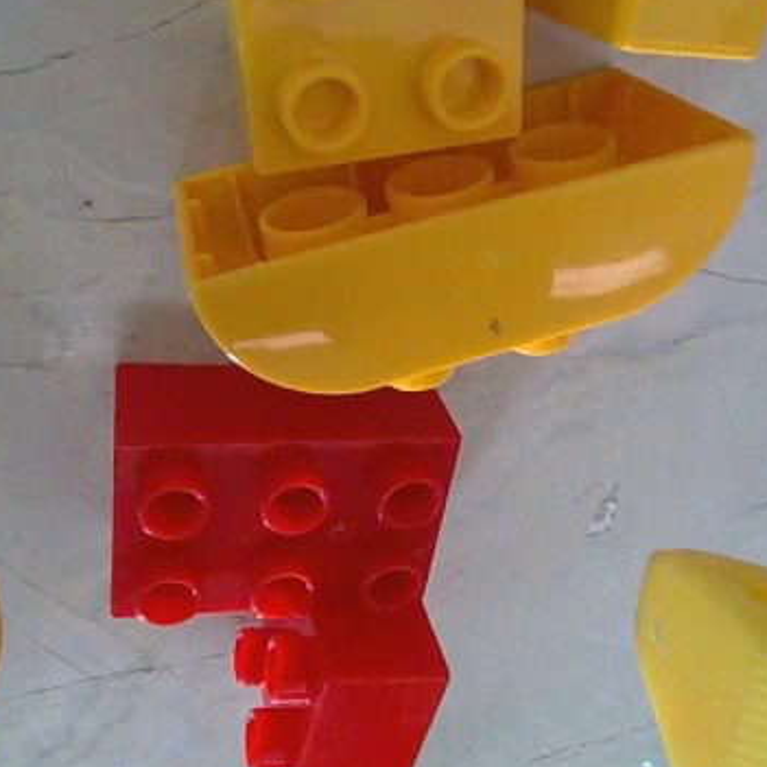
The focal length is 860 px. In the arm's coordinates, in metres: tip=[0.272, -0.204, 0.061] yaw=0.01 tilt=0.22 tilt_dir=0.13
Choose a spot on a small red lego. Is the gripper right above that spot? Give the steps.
Small red lego: pixel (267, 499)
Going straight down, the gripper lands at: (275, 457)
Offset right in the image ≈ -0.002 m
Offset up in the image ≈ -0.003 m
Image right, in the arm's axes = (cos(yaw), sin(yaw)) = (cos(0.01), sin(0.01)) = (1.000, 0.010)
Image up, in the arm's axes = (-sin(yaw), cos(yaw)) = (-0.010, 1.000)
Move = offset right * image right + offset up * image up = -0.002 * (1.000, 0.010) + (-0.003) * (-0.010, 1.000) = (-0.002, -0.003) m
New position = tip + move = (0.272, -0.204) + (-0.002, -0.003) = (0.270, -0.207) m
Distance to move = sqrt((-0.002)^2 + (-0.003)^2) = 0.004 m
Lined up (within 0.02 m)? 0.004 < 0.02, so yes
